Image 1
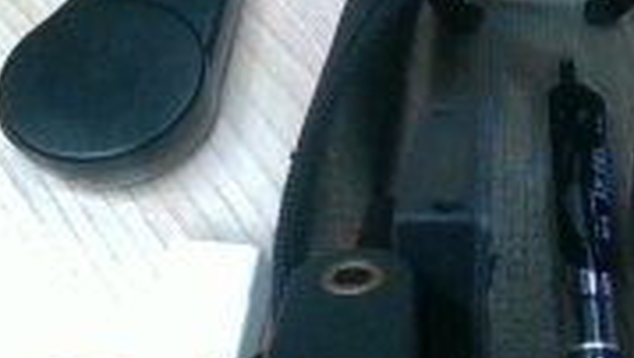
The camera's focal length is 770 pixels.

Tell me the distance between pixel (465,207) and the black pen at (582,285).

It comes to 0.105 metres.

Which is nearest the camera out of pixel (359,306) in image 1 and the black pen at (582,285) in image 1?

Closer: pixel (359,306) in image 1

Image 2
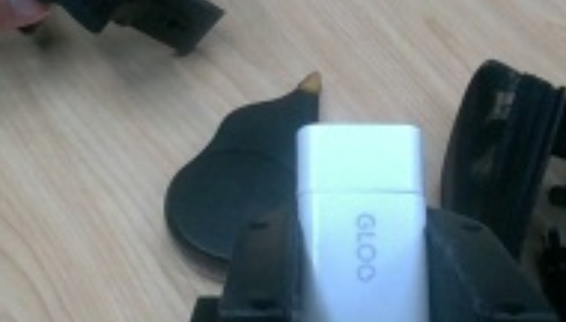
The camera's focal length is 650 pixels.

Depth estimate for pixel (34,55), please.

0.278 metres or so.

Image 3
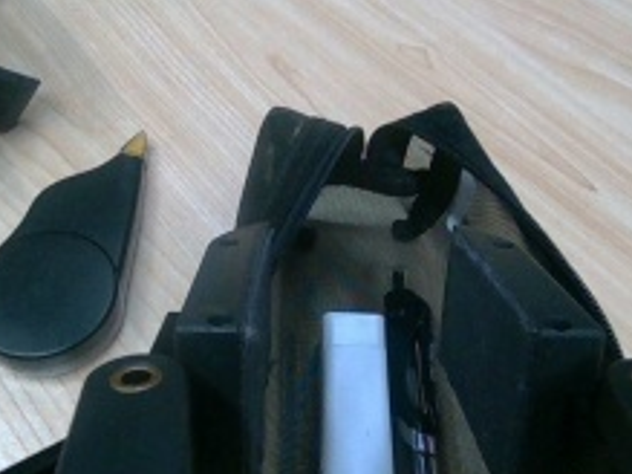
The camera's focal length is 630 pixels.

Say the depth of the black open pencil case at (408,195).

About 0.220 metres.

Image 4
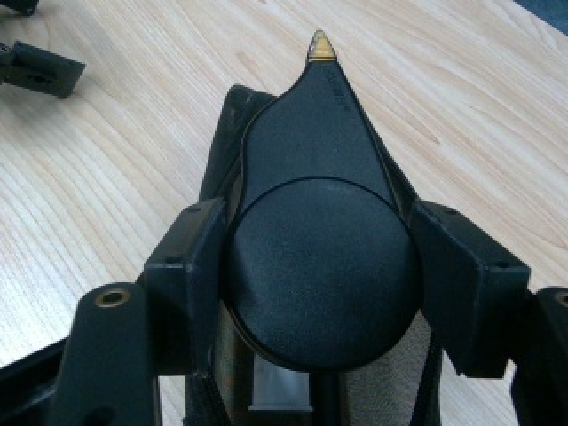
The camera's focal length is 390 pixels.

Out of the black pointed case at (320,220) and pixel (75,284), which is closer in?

Closer: the black pointed case at (320,220)

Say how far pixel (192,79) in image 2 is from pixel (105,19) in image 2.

It comes to 0.060 metres.

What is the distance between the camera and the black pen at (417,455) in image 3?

0.183 metres.

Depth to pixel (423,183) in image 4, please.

It's roughly 0.242 metres from the lens.

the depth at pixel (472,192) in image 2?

Somewhere near 0.174 metres.

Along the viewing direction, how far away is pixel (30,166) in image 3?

Approximately 0.245 metres.

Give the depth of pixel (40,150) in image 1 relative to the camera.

I'd estimate 0.189 metres.

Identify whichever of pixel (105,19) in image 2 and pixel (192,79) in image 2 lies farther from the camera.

pixel (192,79) in image 2

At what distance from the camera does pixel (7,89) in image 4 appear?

Roughly 0.238 metres.

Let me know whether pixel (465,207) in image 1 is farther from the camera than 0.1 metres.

No.

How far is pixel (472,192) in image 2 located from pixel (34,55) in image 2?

It comes to 0.193 metres.

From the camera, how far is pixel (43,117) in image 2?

Close to 0.257 metres.

